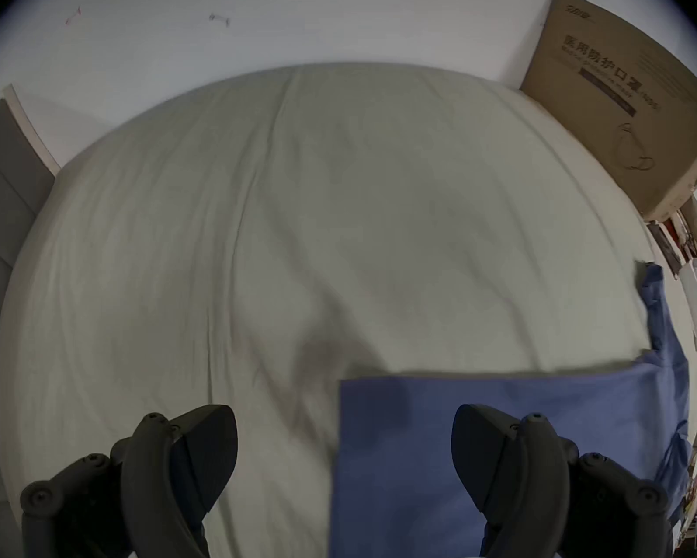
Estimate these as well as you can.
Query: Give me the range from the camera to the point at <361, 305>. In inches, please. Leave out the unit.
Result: 6.4
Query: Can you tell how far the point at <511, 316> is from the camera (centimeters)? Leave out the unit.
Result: 16.4
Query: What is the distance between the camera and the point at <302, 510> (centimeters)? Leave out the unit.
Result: 9.9
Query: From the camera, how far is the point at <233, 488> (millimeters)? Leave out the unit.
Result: 101
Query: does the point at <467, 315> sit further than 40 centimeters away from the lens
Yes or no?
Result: No.
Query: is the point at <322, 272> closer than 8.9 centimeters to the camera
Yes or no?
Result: No.
